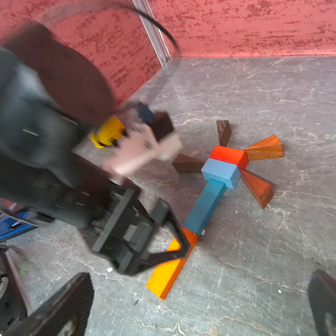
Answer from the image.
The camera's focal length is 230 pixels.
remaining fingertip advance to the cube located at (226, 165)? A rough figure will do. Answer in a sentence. Along where the gripper points, the separation between its tips and the cube located at (226, 165) is 27 centimetres.
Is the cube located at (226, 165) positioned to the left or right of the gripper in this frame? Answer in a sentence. Measured against the claw, the cube located at (226, 165) lies right.
